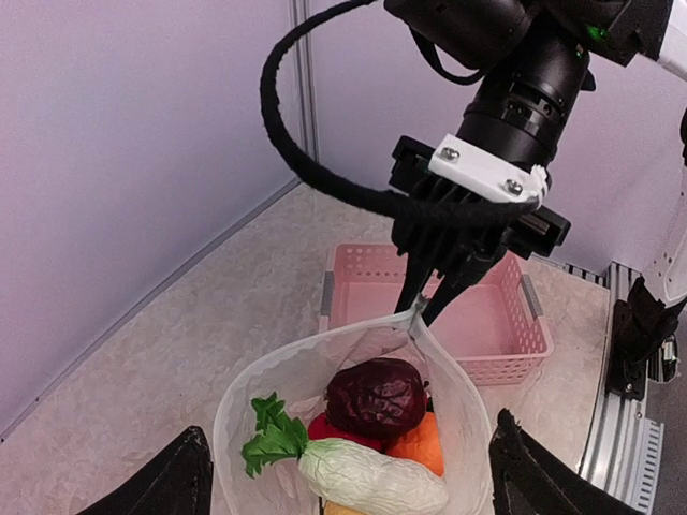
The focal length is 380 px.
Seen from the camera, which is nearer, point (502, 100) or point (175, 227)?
point (502, 100)

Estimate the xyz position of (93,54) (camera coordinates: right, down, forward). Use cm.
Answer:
(-35.3, -28.8, 39.8)

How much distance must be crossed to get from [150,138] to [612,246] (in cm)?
87.3

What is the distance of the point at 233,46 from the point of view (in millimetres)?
606

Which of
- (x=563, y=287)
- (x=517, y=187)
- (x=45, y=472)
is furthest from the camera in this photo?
(x=563, y=287)

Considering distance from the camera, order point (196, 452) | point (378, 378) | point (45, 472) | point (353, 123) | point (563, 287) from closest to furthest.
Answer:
point (196, 452) < point (378, 378) < point (45, 472) < point (563, 287) < point (353, 123)

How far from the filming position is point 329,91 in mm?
796

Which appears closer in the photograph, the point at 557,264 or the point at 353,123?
the point at 557,264

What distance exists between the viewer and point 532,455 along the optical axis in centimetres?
7.1

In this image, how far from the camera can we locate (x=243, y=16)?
0.59 metres

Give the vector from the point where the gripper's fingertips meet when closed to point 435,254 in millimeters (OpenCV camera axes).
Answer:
(45, -53, 95)

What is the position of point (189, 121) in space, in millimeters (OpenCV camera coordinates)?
(-272, -239, 598)

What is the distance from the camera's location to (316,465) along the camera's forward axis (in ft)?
0.76

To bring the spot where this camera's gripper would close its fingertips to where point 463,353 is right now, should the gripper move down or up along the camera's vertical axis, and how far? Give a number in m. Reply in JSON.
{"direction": "down", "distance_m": 0.085}

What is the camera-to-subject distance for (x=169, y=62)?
511 mm

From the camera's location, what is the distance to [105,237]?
53.1cm

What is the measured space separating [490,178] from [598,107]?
57.2 cm

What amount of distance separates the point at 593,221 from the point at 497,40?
0.62 metres

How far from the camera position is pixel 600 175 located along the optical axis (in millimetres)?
570

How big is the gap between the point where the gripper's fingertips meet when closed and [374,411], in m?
0.21

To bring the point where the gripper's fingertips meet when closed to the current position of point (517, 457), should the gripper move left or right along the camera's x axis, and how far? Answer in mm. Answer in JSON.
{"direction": "right", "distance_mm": 41}

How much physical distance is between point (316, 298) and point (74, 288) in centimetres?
40.3

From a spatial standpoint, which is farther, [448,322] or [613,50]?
[448,322]

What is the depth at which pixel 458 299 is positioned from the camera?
59.0cm

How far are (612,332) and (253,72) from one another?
81.3 cm

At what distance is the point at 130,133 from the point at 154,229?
17.9 cm

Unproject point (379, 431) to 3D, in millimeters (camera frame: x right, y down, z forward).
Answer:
(29, 143, 289)
